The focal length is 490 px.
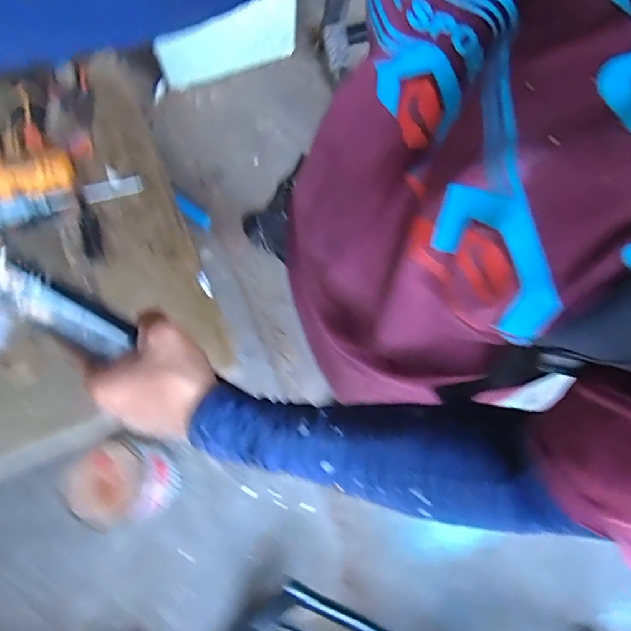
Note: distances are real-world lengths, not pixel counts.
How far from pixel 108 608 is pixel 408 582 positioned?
2.334 feet

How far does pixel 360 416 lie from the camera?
14.00 inches

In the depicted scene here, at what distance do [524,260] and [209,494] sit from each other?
1074 millimetres

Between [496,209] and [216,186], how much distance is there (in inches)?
49.70

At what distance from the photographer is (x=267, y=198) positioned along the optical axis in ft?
4.643

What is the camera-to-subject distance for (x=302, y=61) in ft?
4.832

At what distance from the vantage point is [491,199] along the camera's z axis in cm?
19.8

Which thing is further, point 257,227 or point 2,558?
point 257,227

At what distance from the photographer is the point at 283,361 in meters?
1.271

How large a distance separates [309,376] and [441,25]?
1.067m

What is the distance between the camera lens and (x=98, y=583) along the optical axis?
40.26 inches

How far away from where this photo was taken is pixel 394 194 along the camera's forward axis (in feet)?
0.971

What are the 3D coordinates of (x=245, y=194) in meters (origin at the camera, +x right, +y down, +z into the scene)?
(-0.199, -0.342, 1.395)

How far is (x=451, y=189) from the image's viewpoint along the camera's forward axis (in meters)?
0.218

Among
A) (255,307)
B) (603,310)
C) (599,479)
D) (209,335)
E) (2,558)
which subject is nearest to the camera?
(603,310)

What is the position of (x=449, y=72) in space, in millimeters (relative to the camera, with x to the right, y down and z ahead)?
(66, -119, 241)

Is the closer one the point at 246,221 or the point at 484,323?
the point at 484,323

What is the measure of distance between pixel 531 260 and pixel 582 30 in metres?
0.078

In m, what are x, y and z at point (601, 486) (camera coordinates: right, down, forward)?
(0.130, 0.077, 0.224)

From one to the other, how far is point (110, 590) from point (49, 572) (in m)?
0.129

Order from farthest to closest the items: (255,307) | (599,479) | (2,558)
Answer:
(255,307), (2,558), (599,479)

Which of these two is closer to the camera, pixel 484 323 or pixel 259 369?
pixel 484 323

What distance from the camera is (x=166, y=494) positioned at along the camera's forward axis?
3.503ft
